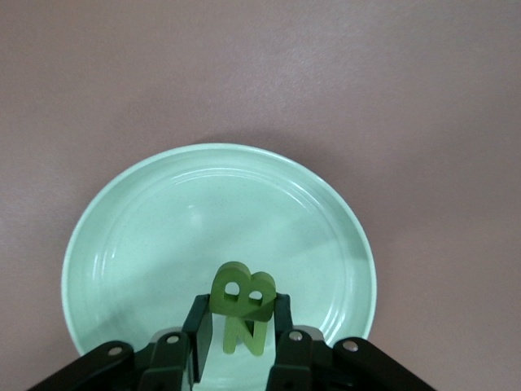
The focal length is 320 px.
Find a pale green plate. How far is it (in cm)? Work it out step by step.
Position in the image: (194, 208)
Endpoints: (67, 251), (367, 241)
Apparent span = √((367 - 67)² + (251 - 241)²) = 300 px
True span ≈ 18.4 cm
Depth = focal length · true span / apparent span = 320 · 18.4 / 300 = 19.6 cm
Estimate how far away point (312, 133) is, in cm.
20.6
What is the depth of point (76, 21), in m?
0.189
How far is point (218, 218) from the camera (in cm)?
21.3
